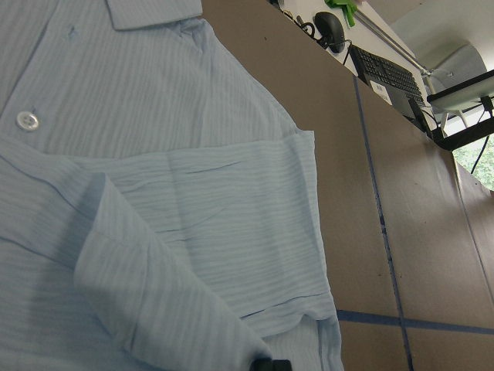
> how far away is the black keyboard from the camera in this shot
Approx. 951 mm.
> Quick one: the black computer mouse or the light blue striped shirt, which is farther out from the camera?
The black computer mouse.
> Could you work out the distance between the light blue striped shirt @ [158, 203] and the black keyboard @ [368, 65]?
Approx. 864 mm.
